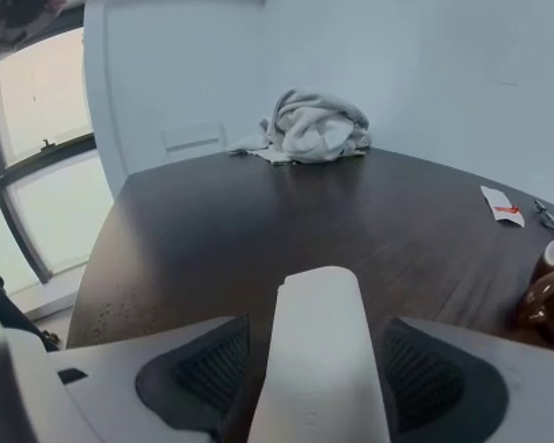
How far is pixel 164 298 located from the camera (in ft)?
0.60

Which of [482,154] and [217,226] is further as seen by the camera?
[482,154]

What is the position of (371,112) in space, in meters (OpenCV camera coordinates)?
(0.341, -0.411, 0.657)

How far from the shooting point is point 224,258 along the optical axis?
0.746 feet

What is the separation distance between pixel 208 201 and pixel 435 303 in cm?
36.1

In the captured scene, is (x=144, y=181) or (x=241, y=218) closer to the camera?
(x=241, y=218)

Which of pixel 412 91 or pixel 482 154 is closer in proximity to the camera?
pixel 482 154

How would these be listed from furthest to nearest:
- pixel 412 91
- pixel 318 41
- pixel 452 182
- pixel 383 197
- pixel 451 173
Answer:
pixel 318 41, pixel 412 91, pixel 451 173, pixel 452 182, pixel 383 197

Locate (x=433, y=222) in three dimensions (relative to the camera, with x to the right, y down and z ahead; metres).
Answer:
(0.219, 0.002, 0.239)

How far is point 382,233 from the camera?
0.23m

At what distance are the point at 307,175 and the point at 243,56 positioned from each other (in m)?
1.26

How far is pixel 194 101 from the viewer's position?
3.779ft

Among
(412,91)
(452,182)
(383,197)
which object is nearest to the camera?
(383,197)

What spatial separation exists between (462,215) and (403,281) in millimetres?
197

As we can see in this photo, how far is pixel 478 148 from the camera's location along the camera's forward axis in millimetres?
377

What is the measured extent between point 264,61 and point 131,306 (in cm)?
154.3

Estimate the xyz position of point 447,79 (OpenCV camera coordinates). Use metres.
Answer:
(0.461, -0.404, 0.384)

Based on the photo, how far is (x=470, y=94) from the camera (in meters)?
0.34

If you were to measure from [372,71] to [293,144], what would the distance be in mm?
455

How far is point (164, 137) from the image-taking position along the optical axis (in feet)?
3.78

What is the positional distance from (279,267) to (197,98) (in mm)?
1339

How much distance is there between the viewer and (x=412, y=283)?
0.530 feet

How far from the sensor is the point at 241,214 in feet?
1.03
